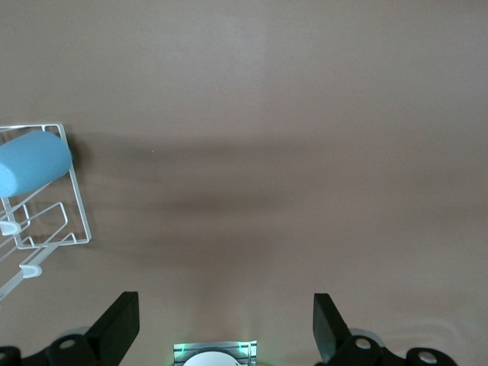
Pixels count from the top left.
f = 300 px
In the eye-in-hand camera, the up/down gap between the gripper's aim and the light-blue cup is 80 millimeters up.
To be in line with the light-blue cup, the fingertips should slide 298 millimeters left.
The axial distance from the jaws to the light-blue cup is 272 millimeters.
